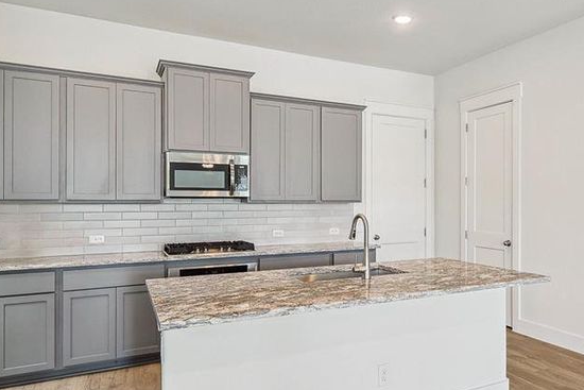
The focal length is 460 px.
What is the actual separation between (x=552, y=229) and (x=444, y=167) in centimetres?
176

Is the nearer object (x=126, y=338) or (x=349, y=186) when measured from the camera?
(x=126, y=338)

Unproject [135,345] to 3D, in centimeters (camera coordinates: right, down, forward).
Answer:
(-121, 120, 390)

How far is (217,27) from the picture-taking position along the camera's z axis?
14.6ft

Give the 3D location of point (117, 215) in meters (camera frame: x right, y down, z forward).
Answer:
(-1.52, 0.18, 4.43)

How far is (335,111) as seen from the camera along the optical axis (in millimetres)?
4904

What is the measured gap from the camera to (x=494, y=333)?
2.85m

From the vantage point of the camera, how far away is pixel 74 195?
404 cm

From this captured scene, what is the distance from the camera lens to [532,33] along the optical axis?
13.5ft

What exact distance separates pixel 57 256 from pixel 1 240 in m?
0.45

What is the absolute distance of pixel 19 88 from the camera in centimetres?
390

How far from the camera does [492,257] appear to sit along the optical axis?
15.4 feet

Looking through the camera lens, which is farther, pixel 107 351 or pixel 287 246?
pixel 287 246

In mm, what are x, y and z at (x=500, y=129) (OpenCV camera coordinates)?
(2204, -698, 4617)

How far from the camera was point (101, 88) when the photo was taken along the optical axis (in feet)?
13.4

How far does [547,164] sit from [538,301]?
4.33 feet

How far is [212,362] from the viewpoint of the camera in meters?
2.22

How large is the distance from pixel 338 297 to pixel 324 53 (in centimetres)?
354

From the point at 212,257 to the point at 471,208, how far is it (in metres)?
2.89

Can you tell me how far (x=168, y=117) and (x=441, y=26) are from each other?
8.37ft
